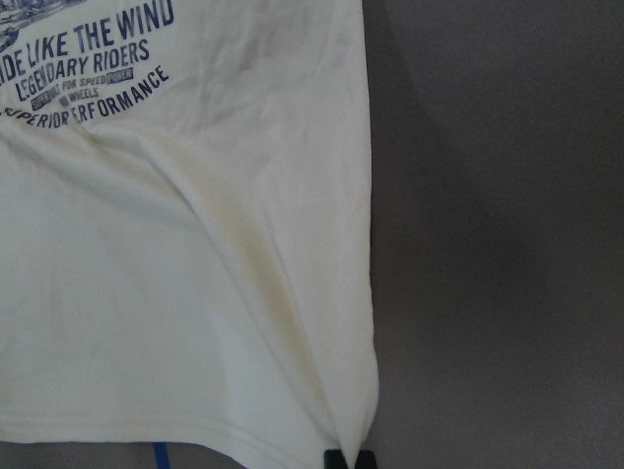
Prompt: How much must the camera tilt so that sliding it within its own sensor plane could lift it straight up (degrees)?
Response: 72

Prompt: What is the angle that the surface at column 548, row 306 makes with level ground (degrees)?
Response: 0

